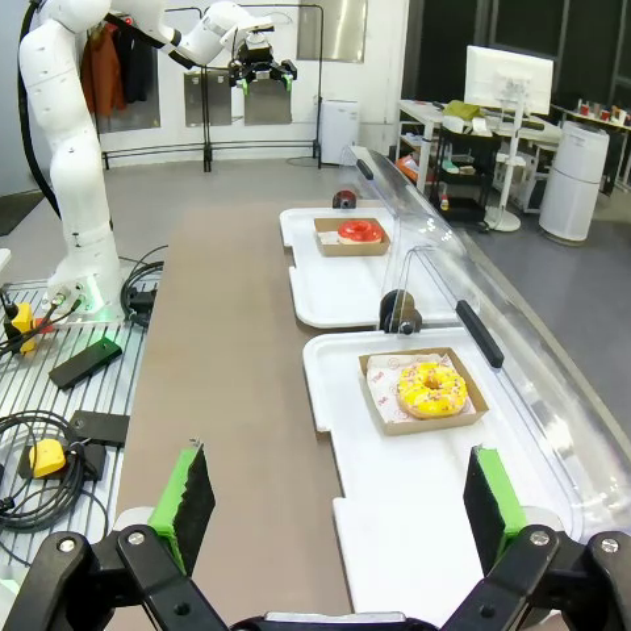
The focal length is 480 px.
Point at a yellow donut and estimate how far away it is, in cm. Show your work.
Pixel: (430, 388)
Edges: (398, 391), (466, 391)
Size in the image = 466 - 398 = 68 px
True size ≈ 8.9 cm
Depth = focal length × true size / size in the image = 480 × 8.9 / 68 = 62.8 cm
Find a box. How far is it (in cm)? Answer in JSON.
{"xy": [413, 426], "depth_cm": 57.4}
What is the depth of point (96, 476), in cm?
66.3
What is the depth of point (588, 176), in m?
2.871
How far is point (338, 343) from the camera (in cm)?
69.1
